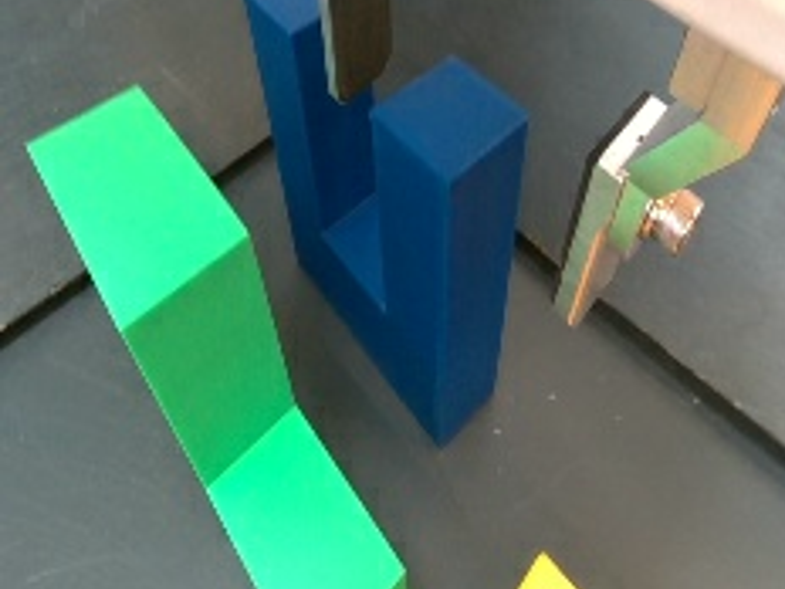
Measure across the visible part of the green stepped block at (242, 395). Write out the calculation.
True span ≈ 3.0 cm
Endpoints: (175, 429), (287, 373)
Apparent span = √((287 − 175)² + (429 − 373)²) = 125 px
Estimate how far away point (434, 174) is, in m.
0.128
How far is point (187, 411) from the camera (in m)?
0.127
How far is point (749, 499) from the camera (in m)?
0.190
